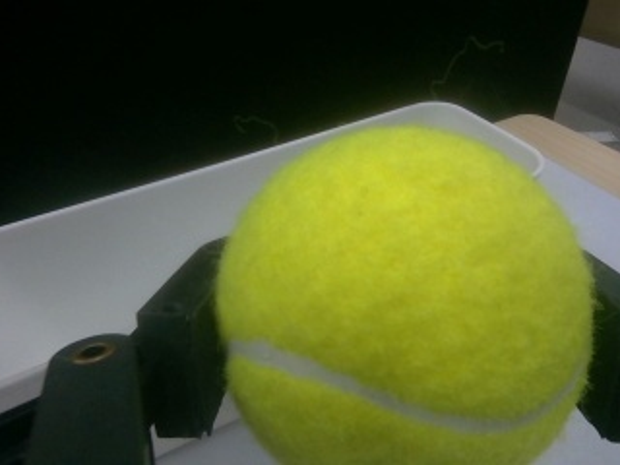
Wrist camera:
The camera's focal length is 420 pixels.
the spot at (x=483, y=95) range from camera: 130 cm
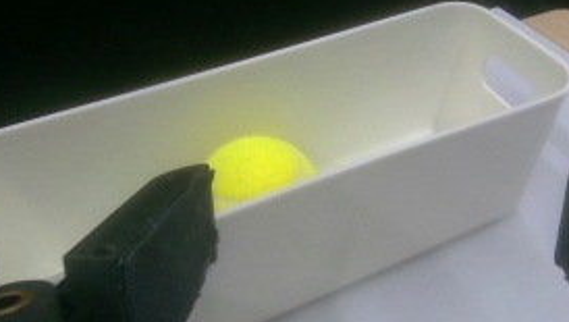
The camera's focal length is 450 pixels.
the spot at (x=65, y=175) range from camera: 24 cm
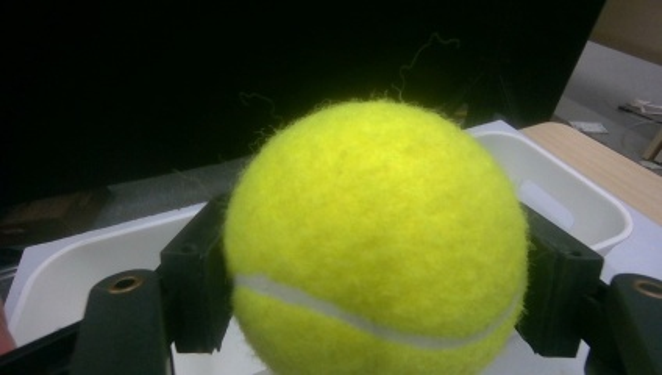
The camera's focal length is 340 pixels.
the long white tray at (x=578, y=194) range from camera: 19 cm
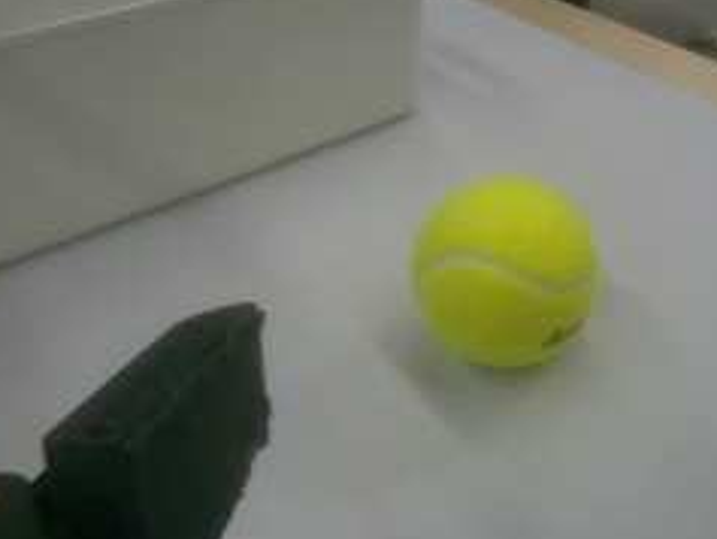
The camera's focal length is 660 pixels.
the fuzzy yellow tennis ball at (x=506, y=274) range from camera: 20 cm
